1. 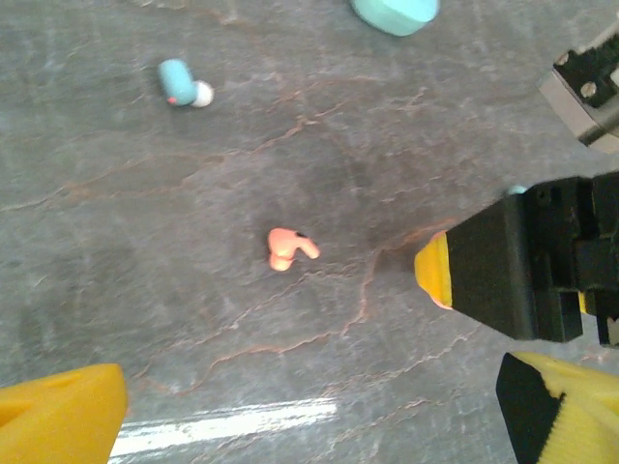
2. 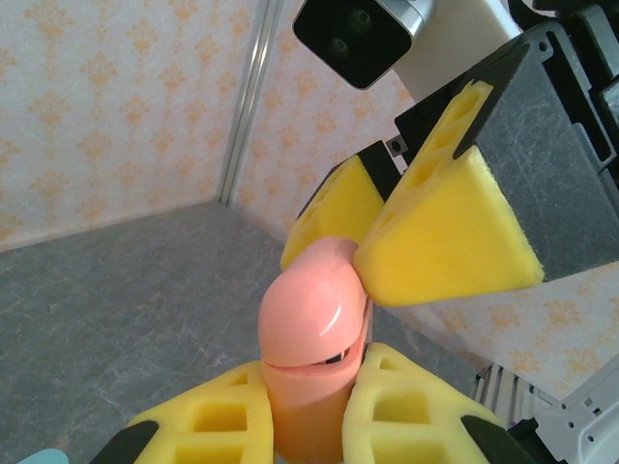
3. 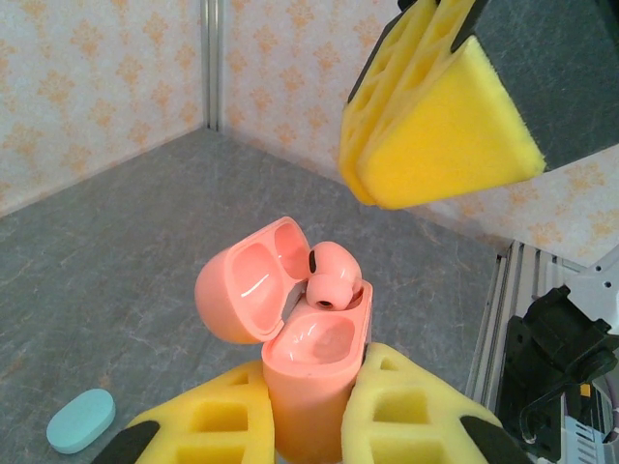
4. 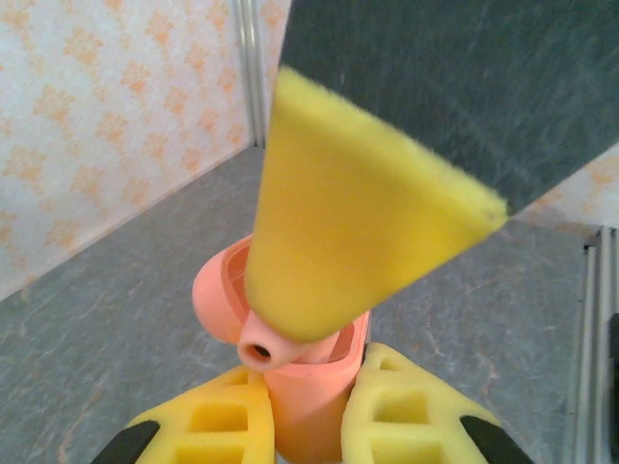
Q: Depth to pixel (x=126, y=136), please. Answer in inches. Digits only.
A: 25.9
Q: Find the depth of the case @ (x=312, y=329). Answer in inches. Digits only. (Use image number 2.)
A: 2.8
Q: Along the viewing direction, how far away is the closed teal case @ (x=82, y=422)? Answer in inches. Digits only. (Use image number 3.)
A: 14.1
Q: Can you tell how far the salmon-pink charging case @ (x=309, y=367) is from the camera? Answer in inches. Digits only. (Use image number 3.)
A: 2.9
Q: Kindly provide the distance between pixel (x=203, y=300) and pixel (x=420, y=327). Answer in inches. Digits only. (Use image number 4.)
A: 18.2
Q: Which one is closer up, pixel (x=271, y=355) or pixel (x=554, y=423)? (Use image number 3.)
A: pixel (x=271, y=355)
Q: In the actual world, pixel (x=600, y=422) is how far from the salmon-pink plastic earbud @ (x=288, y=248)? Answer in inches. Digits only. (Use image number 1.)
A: 5.9
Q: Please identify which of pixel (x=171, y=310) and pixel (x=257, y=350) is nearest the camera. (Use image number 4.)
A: pixel (x=257, y=350)
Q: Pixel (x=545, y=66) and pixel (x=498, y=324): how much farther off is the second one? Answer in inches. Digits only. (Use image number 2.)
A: 24.3
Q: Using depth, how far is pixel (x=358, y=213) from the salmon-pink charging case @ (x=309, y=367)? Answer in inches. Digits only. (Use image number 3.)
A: 26.2
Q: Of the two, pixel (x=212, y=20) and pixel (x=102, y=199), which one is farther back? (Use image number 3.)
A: pixel (x=212, y=20)
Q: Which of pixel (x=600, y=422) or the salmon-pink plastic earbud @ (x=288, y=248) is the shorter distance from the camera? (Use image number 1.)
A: pixel (x=600, y=422)
